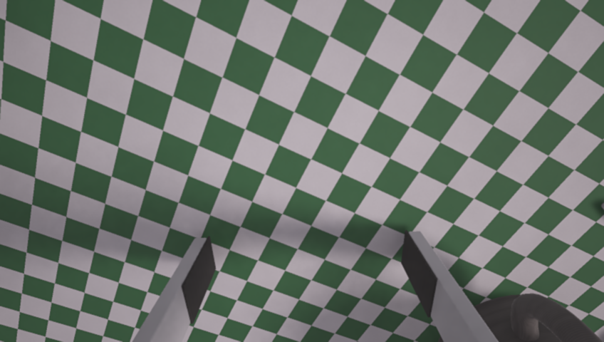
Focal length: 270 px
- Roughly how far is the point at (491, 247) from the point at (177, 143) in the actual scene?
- approximately 15.4 cm
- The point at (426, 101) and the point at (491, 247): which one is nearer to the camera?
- the point at (426, 101)
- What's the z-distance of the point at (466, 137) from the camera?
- approximately 11.3 cm
